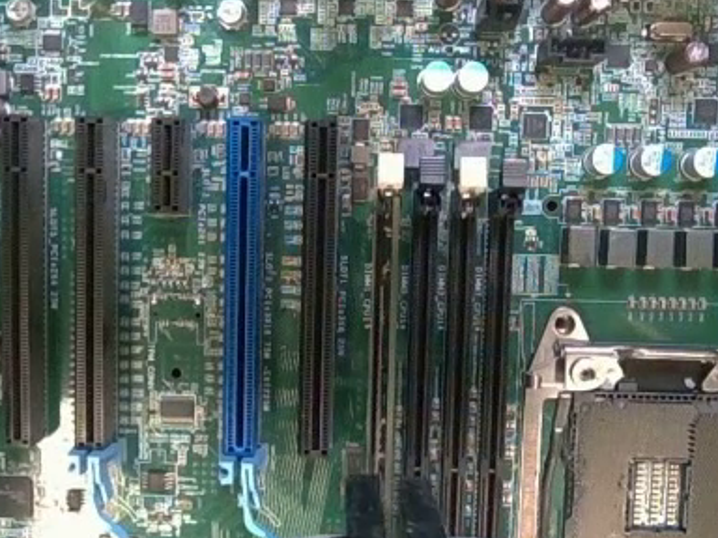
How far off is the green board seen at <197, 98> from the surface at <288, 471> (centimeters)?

About 10.6 cm

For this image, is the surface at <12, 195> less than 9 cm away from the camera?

Nope

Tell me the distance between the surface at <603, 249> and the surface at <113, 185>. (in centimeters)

About 13.2 cm

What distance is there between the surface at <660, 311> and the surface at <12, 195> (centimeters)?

About 17.7 cm

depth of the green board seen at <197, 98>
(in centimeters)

About 19.8 cm

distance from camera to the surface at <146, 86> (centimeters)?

About 19.9 cm

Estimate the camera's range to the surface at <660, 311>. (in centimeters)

About 20.4 cm

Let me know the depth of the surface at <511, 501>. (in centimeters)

About 20.4 cm

